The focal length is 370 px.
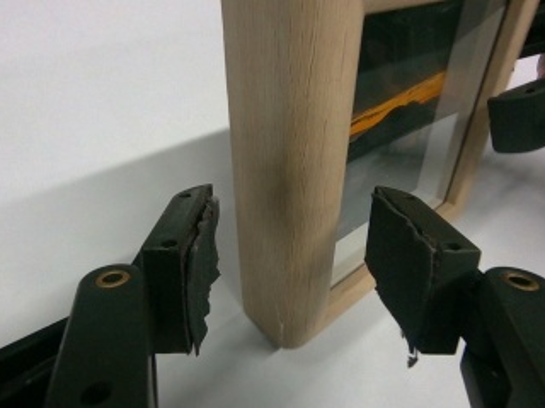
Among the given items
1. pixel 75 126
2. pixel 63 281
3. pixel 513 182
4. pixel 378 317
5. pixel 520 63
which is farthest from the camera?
pixel 520 63

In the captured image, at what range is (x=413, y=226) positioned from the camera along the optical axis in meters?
0.076

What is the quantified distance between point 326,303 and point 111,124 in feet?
0.456

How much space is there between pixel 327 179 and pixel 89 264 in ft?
0.336

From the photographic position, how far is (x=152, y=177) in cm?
17.1

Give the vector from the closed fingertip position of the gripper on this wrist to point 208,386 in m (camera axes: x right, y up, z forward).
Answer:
(-0.027, -0.055, 0.010)

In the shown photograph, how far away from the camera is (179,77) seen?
0.222 meters

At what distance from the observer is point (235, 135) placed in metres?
0.092

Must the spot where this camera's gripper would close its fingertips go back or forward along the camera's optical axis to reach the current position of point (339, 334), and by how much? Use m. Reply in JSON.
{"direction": "forward", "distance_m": 0.034}

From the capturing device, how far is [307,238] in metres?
0.093

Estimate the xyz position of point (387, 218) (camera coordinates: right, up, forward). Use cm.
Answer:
(2.6, -0.3, 8.5)

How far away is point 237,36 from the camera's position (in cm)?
7.9

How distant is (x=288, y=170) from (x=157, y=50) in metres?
0.192

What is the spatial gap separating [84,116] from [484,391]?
19.4 centimetres

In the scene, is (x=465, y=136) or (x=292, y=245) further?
(x=465, y=136)

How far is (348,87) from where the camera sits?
0.078 m

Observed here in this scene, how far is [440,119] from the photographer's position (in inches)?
6.15

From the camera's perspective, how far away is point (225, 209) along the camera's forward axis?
0.560 feet

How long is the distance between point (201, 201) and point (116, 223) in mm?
80

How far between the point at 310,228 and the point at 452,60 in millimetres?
96

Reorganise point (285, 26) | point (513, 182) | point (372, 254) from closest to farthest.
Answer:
point (285, 26), point (372, 254), point (513, 182)

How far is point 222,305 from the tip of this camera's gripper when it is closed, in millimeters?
50

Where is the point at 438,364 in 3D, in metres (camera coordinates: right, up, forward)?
(0.067, -0.065, 0.150)

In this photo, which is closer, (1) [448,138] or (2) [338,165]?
(2) [338,165]

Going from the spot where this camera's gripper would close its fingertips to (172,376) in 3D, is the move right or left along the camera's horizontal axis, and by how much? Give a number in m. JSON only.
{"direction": "left", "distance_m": 0.039}

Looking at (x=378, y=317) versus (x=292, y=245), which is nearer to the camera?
(x=292, y=245)

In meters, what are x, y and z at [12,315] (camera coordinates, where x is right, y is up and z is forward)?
(-0.088, -0.038, 0.122)
